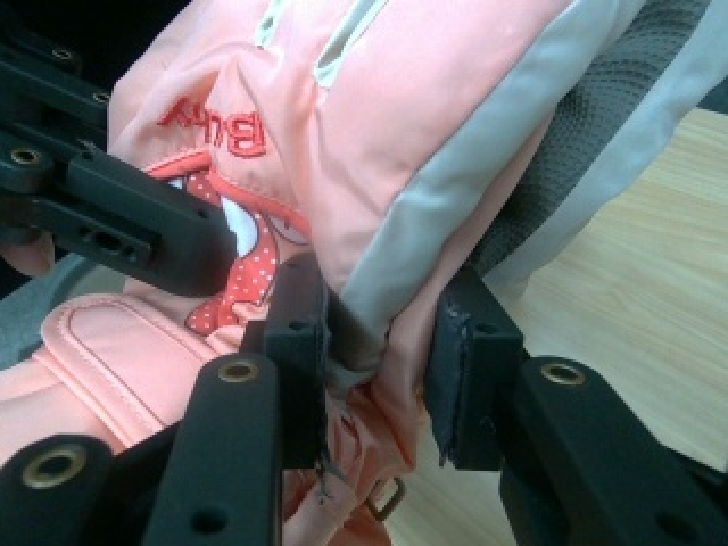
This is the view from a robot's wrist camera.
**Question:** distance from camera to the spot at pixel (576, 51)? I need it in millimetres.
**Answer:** 68

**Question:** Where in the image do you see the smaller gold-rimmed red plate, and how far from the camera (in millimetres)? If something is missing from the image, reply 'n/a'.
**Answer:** n/a

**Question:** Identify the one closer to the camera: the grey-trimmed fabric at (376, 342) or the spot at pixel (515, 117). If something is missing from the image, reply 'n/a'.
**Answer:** spot at pixel (515, 117)

